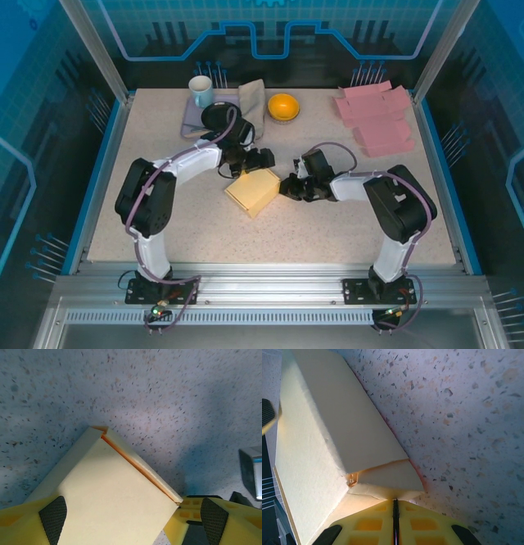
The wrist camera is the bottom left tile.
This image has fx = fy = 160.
the box located at (x=110, y=496) sideways distance from gripper: Left: 0.016 m
forward TCP travel left to the box located at (x=110, y=496): 0.019 m
